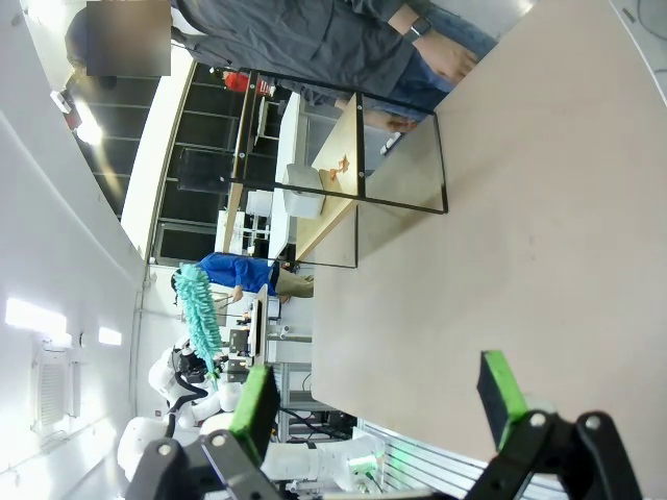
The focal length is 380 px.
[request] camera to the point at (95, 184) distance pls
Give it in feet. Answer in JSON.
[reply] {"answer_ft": 9.5}
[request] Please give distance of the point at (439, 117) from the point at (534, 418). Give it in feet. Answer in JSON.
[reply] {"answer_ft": 2.2}
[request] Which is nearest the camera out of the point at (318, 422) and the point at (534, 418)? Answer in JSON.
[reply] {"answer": "point at (534, 418)"}
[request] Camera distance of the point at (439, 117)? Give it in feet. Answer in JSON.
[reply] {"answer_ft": 2.1}
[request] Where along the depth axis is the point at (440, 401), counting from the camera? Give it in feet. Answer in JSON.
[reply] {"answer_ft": 1.8}
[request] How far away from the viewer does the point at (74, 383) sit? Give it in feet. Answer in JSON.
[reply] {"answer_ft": 9.0}
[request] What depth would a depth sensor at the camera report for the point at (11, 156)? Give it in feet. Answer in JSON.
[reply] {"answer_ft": 5.0}
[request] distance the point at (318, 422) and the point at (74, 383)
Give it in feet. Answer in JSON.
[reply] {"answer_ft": 7.3}
